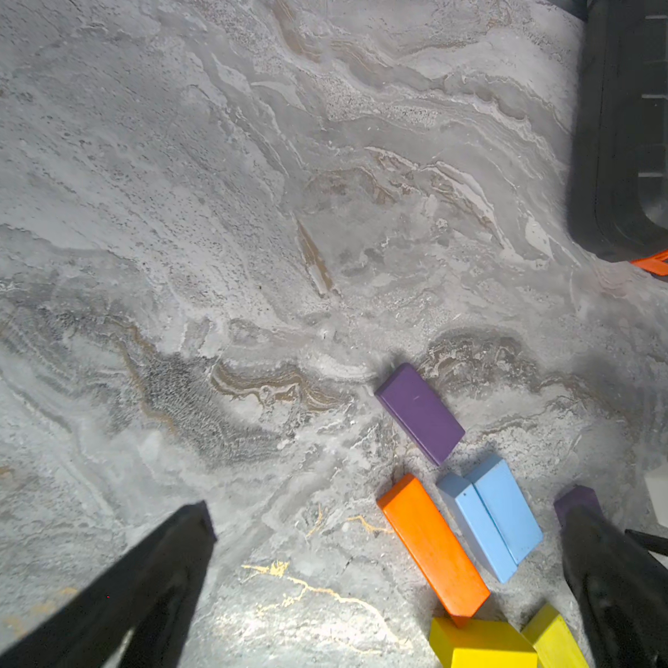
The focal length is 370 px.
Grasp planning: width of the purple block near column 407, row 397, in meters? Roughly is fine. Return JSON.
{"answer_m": 0.03}
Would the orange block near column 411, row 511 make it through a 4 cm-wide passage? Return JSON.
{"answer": true}
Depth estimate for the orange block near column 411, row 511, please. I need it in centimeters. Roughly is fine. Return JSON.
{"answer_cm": 23}
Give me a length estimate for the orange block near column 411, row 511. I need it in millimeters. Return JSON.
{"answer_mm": 92}
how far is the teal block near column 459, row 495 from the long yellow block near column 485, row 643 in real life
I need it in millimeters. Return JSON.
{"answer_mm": 85}
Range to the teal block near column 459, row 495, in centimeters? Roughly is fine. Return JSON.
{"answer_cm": 23}
